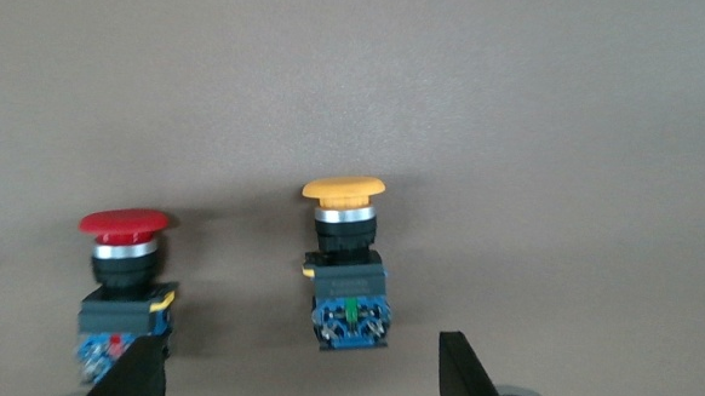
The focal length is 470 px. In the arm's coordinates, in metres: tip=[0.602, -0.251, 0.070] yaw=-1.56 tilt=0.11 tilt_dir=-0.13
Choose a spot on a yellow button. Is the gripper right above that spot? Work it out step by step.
Yellow button: at (349, 193)
Going straight down, the gripper lands at: (308, 284)
Offset right in the image ≈ 0.021 m
Offset up in the image ≈ 0.050 m
Image right, in the arm's axes = (cos(yaw), sin(yaw)) = (cos(-1.56), sin(-1.56)) = (0.011, -1.000)
Image up, in the arm's axes = (-sin(yaw), cos(yaw)) = (1.000, 0.011)
Move = offset right * image right + offset up * image up = 0.021 * (0.011, -1.000) + 0.050 * (1.000, 0.011) = (0.050, -0.020) m
New position = tip + move = (0.602, -0.251) + (0.050, -0.020) = (0.652, -0.271) m
Distance to move = sqrt(0.050^2 + (-0.020)^2) = 0.054 m
Lined up (within 0.02 m)? 0.054 >= 0.02, so no
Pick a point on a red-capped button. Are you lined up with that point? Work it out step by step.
Red-capped button: at (115, 227)
Going straight down, the gripper lands at: (308, 284)
Offset right in the image ≈ -0.087 m
Offset up in the image ≈ 0.035 m
Image right, in the arm's axes = (cos(yaw), sin(yaw)) = (cos(-1.56), sin(-1.56)) = (0.011, -1.000)
Image up, in the arm's axes = (-sin(yaw), cos(yaw)) = (1.000, 0.011)
Move = offset right * image right + offset up * image up = -0.087 * (0.011, -1.000) + 0.035 * (1.000, 0.011) = (0.034, 0.087) m
New position = tip + move = (0.602, -0.251) + (0.034, 0.087) = (0.636, -0.164) m
Distance to move = sqrt(0.034^2 + 0.087^2) = 0.093 m
Lined up (within 0.02 m)? 0.093 >= 0.02, so no
